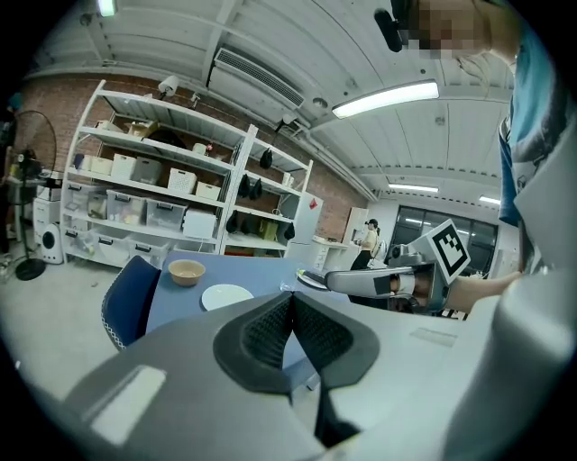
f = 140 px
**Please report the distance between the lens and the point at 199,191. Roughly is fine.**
About 1.2 metres

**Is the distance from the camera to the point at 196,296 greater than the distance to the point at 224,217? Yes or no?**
No

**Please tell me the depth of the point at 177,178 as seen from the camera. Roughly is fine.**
About 1.1 metres

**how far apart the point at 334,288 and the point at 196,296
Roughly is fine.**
About 0.4 metres

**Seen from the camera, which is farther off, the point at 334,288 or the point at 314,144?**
The point at 314,144

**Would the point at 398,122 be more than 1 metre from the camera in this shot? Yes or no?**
Yes

